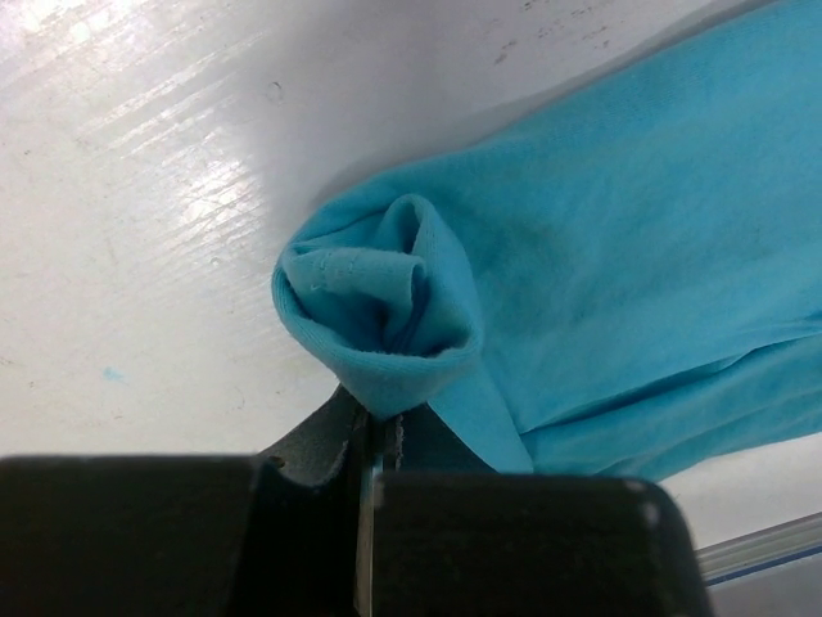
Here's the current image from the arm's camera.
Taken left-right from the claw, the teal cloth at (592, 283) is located 2.5 in right.
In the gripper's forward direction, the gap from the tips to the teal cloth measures 1.1 in.
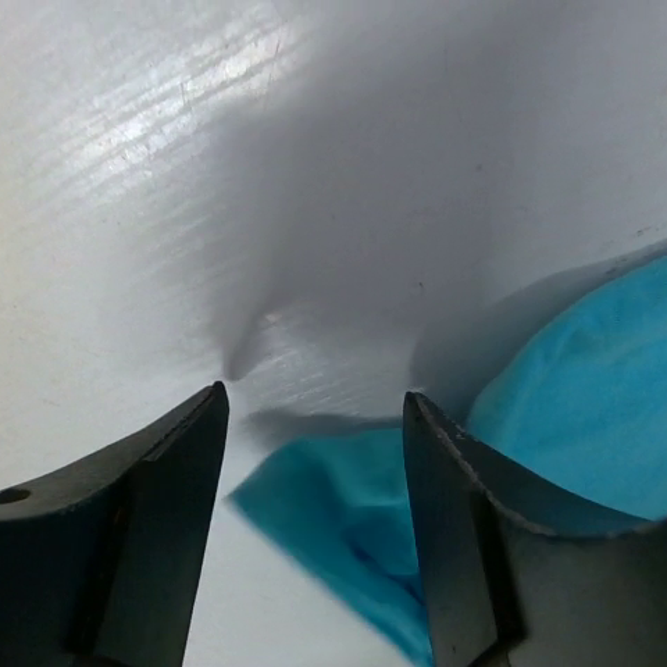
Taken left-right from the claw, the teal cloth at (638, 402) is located 3.7 in right.
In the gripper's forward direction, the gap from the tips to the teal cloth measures 0.2 in.
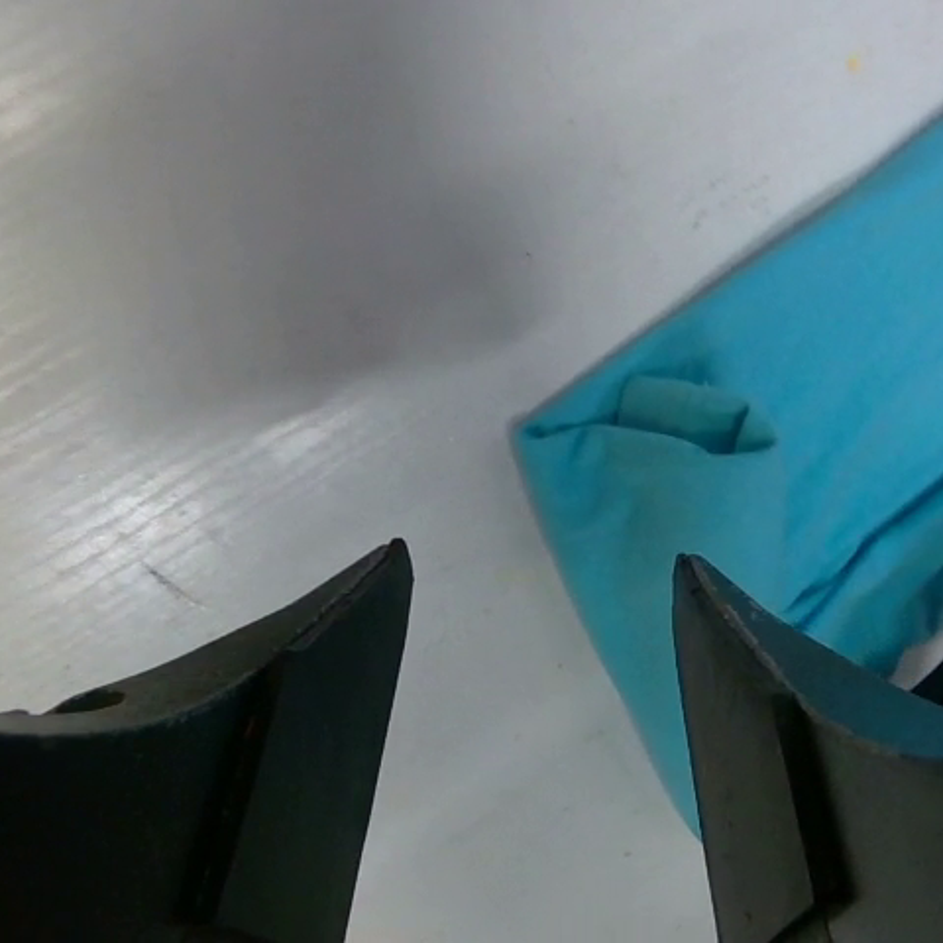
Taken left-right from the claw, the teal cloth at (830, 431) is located 3.6 in right.
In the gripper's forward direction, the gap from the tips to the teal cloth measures 3.8 in.
